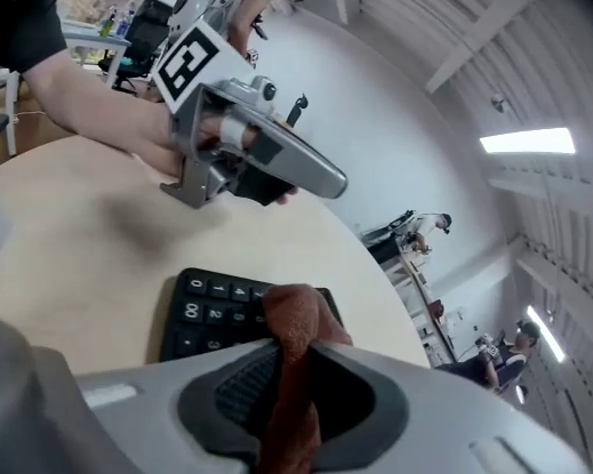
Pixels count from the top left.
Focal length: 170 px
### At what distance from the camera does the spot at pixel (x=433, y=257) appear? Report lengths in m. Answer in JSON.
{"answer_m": 2.671}

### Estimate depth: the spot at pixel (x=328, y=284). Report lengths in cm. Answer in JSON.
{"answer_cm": 29.4}

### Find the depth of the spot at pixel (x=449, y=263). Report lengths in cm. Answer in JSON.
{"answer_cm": 257.6}

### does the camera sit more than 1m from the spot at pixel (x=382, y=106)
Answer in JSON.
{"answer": true}

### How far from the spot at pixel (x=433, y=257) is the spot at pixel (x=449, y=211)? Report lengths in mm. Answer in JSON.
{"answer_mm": 871}

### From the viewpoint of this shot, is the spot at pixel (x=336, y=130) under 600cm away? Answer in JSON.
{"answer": true}

